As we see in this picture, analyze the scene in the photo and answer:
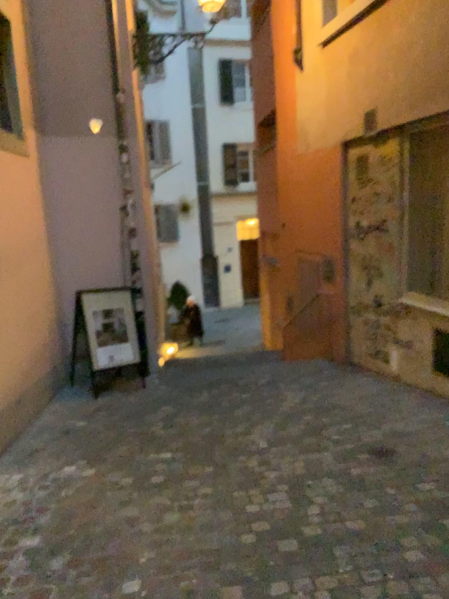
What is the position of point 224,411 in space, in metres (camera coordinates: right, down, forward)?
(0.01, 1.06, 4.47)

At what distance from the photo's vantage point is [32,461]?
11.5 ft

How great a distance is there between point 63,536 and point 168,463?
95 centimetres

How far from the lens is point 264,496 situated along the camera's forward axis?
2834 mm

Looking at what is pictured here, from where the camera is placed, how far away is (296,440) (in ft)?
12.0

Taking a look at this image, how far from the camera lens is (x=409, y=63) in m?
4.23

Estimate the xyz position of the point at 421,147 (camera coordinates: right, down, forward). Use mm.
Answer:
(1796, -1323, 4535)

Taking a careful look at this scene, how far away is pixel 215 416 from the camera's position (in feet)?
14.3

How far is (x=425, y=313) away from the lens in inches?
175

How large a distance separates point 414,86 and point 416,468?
10.1 feet

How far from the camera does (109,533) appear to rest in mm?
2537

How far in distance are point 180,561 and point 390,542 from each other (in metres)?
0.97

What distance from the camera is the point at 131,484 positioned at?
10.1 ft

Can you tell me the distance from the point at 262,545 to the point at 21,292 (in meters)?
3.18

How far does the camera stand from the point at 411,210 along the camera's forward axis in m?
4.82

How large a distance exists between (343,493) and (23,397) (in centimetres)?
293

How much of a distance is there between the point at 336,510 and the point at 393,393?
213cm

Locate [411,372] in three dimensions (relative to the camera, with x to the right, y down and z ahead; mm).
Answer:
(1744, 733, 4625)
